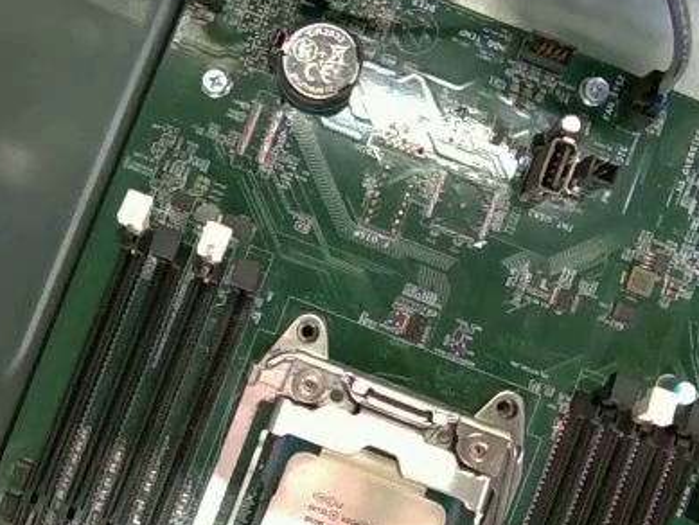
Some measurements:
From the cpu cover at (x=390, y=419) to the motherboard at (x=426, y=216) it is 5.4 centimeters.
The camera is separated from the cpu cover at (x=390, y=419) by 18.0 centimeters.
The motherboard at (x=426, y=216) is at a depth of 19.1 centimeters.
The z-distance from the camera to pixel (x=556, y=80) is 19.7 centimeters.
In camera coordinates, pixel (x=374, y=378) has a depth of 18.4 centimeters.
